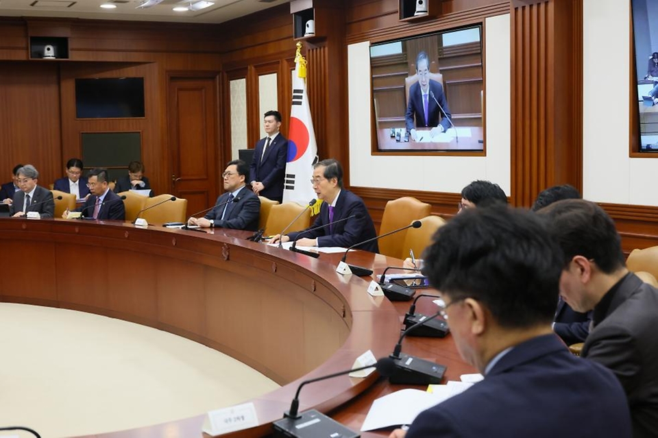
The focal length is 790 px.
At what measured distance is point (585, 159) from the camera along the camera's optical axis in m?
5.29

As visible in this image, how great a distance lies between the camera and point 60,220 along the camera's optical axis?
6.23 meters

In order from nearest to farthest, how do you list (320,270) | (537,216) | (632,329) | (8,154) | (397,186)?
1. (537,216)
2. (632,329)
3. (320,270)
4. (397,186)
5. (8,154)

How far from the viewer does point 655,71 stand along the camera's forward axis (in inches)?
188

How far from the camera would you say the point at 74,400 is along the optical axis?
13.2 ft

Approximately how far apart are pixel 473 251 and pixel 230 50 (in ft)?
29.1

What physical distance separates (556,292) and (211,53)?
911 centimetres

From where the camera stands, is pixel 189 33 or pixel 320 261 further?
pixel 189 33

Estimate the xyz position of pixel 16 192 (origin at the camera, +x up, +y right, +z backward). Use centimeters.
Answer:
(24, -280, -707)

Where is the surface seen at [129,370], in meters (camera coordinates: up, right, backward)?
(-0.88, -1.16, -4.58)

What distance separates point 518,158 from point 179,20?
210 inches

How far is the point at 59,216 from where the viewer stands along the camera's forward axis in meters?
7.38

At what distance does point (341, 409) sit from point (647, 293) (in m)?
0.74

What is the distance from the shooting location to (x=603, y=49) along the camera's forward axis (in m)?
5.08

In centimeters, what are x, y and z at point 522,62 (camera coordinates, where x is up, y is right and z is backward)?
(109, 135, -550)

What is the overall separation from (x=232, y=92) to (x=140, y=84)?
1.11 m

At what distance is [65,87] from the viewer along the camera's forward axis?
9.51 metres

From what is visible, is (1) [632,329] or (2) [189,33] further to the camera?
(2) [189,33]

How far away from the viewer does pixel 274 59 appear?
8.70m

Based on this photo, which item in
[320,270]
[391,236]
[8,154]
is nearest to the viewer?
[320,270]

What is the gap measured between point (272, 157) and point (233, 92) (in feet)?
7.52

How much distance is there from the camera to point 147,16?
9164 mm

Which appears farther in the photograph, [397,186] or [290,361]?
[397,186]
